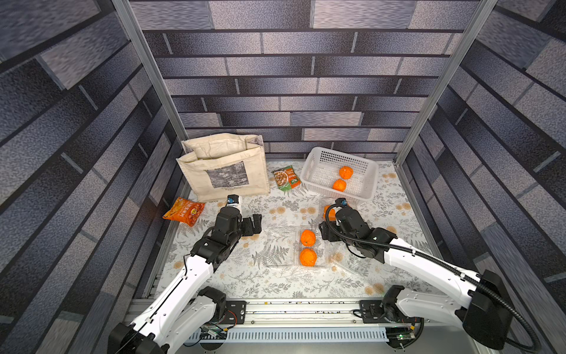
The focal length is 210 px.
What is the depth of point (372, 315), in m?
0.745
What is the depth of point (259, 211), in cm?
102.6
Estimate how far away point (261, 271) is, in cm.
84.9
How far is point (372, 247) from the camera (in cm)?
56.7
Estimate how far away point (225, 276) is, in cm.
84.1
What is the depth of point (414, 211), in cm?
103.0
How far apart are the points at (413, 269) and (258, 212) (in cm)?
68.1
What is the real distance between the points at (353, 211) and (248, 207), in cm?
56.7
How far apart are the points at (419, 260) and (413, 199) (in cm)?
72.3
